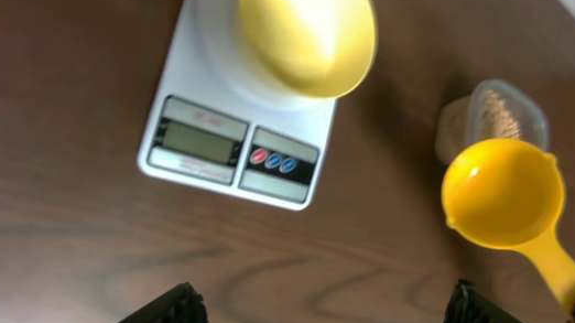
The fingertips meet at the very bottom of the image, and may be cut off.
In the gripper's forward direction, the gap from the tips to the scoop at (503, 194) measures 4.9 inches.
The separation between the fingertips and the scale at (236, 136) measures 8.9 inches.
The arm's lateral step to align the jaws with the scoop at (503, 194) is 4.3 inches to the right.
